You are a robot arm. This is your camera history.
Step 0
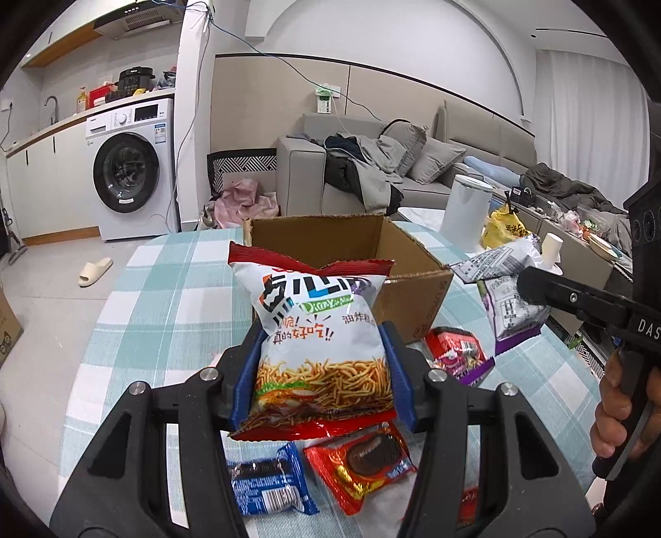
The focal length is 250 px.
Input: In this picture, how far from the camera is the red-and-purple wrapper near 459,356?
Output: approximately 261 millimetres
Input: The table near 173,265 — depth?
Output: approximately 490 millimetres
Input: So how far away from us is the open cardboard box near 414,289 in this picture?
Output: approximately 295 millimetres
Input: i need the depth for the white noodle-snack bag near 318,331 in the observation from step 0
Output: approximately 92 millimetres
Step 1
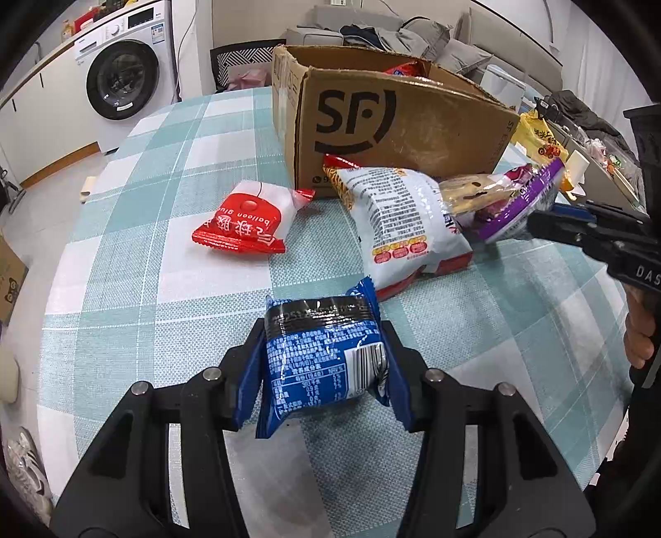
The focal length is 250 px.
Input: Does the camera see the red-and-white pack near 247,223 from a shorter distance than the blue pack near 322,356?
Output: no
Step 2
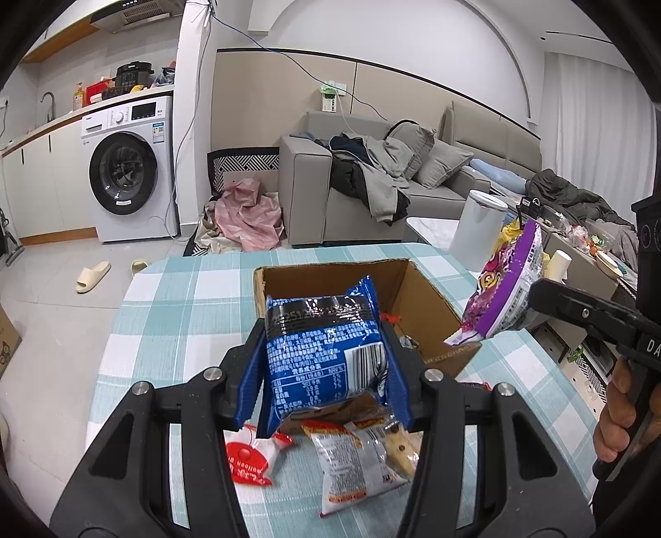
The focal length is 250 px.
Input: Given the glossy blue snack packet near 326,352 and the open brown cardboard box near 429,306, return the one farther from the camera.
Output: the open brown cardboard box
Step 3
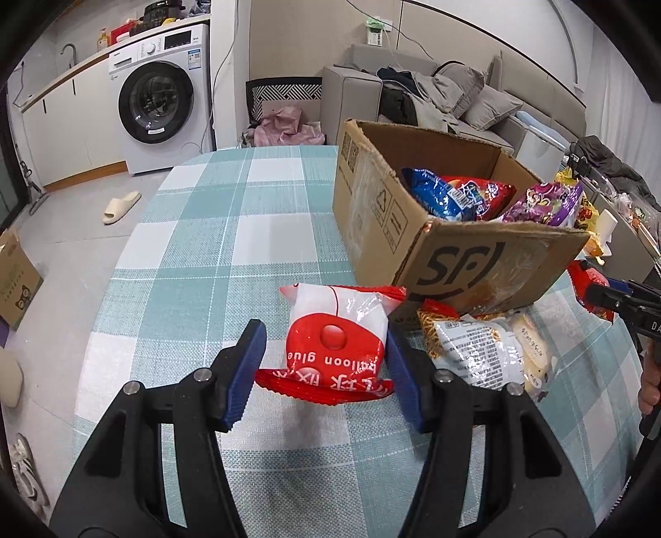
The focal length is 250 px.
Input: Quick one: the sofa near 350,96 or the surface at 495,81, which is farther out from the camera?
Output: the surface at 495,81
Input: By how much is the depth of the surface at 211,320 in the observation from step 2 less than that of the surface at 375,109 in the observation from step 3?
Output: 877 millimetres
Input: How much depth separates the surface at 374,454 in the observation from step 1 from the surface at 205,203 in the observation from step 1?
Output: approximately 120 millimetres
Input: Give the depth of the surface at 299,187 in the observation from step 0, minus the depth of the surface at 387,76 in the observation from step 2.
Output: -384 millimetres
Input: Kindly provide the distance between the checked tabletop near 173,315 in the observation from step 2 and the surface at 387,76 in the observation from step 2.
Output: approximately 2663 millimetres
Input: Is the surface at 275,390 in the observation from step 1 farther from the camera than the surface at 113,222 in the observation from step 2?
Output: no
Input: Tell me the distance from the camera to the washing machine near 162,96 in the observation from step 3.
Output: approximately 1399 millimetres
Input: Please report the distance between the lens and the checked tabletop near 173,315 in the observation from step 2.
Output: approximately 418 millimetres
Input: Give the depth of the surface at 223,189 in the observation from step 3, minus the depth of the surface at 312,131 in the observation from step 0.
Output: -1745 millimetres
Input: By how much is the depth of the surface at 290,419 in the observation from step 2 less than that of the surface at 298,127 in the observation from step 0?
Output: 1990 millimetres
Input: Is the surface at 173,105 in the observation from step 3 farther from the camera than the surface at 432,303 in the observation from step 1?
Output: yes
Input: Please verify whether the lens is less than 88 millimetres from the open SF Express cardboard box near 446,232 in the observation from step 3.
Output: no
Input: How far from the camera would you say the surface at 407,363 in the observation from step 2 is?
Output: approximately 83 millimetres
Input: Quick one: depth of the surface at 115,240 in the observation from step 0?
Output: approximately 1635 millimetres
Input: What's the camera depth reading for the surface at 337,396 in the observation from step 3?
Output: approximately 100 millimetres
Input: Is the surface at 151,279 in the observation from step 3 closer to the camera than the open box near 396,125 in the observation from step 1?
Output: no
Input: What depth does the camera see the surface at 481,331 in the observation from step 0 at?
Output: approximately 391 millimetres
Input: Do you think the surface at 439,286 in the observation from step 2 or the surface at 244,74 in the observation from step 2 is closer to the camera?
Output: the surface at 439,286 in the observation from step 2
